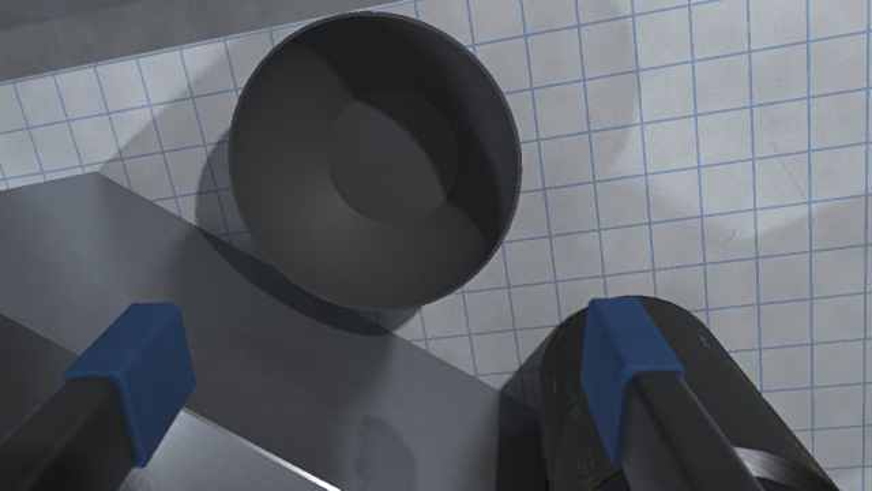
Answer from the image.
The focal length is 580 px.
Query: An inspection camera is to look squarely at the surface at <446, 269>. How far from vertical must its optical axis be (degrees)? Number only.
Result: 62
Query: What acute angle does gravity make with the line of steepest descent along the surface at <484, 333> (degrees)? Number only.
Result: 90
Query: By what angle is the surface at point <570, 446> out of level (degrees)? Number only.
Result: 90
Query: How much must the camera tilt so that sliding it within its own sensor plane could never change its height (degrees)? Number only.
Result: 17
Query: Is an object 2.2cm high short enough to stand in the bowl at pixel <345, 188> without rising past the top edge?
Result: Yes.
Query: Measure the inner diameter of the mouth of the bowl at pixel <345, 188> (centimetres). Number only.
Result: 9.9
